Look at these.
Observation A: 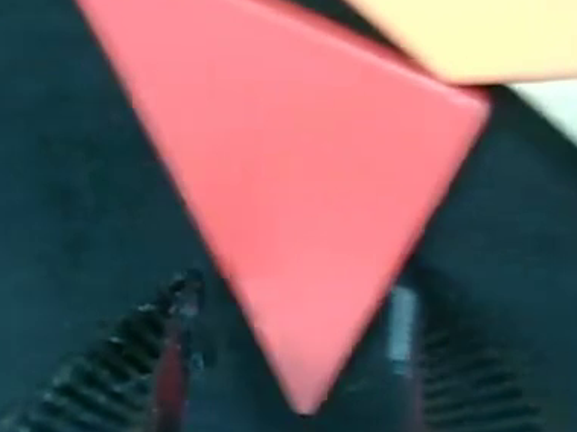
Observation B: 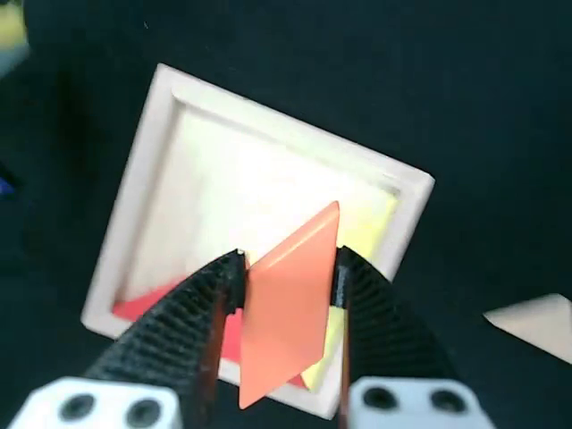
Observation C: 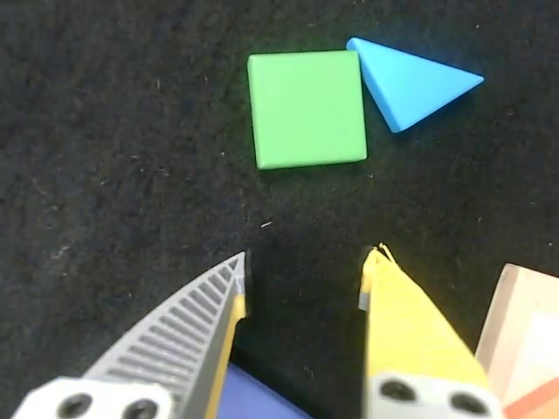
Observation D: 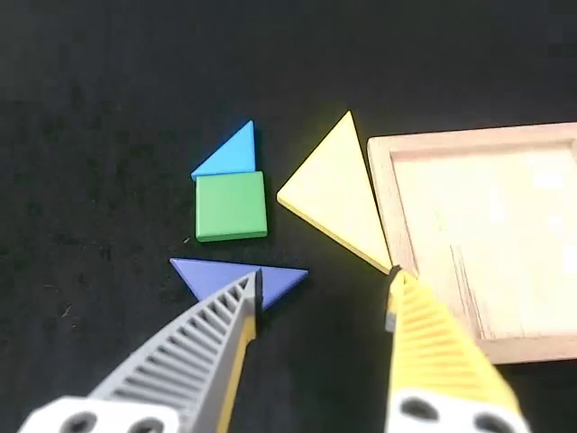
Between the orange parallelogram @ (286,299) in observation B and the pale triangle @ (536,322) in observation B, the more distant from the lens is the pale triangle.
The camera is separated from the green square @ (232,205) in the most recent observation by 21 cm.
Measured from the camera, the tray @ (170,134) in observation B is 18 cm away.
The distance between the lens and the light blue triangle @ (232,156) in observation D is 22 cm.
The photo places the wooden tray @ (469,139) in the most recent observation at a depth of 22 cm.
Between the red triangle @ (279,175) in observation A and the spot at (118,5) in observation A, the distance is 4 cm.
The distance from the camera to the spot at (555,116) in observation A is 10 cm.
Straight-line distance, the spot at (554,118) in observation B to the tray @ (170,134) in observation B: 16 cm.
